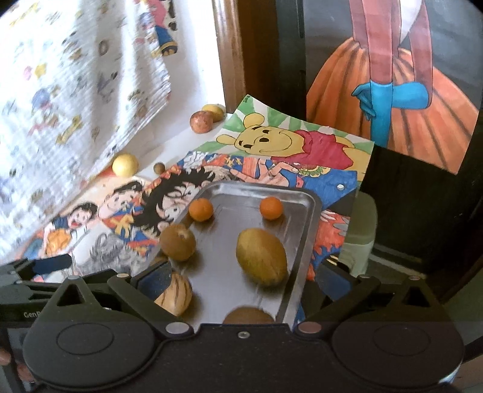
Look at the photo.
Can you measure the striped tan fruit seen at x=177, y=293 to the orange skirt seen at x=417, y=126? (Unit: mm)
~761 mm

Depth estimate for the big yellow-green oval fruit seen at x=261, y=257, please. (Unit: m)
~0.229 m

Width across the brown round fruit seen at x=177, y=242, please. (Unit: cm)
~5.0 cm

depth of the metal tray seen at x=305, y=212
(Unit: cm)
~32.2 cm

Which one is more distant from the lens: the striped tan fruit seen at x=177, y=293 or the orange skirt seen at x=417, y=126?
the orange skirt

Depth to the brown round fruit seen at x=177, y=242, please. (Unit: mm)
~273 mm

